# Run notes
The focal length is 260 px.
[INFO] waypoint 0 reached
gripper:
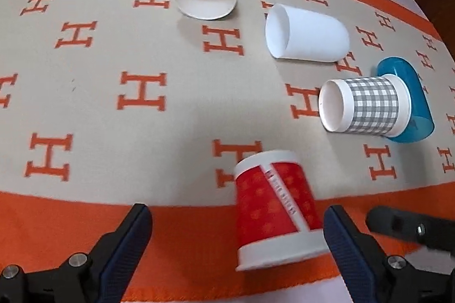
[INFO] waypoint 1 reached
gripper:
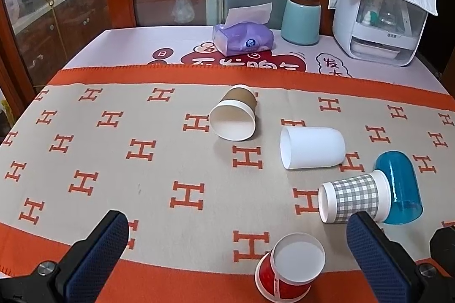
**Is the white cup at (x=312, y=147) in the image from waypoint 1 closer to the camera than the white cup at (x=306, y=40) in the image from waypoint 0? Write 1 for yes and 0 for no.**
0

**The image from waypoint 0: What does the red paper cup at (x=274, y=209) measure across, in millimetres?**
55 millimeters

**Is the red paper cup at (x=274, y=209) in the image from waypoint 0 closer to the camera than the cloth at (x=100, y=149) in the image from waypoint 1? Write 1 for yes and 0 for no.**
1

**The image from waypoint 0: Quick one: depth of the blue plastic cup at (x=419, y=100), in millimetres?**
251 millimeters

